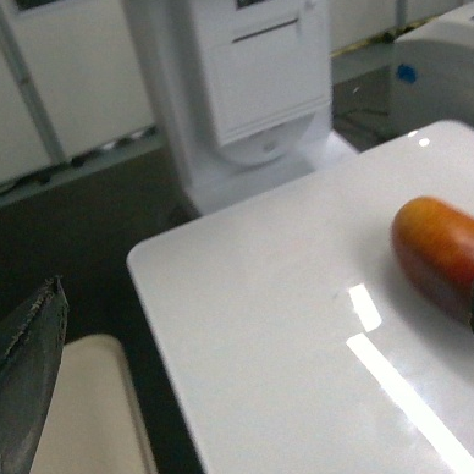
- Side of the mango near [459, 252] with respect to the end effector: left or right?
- right
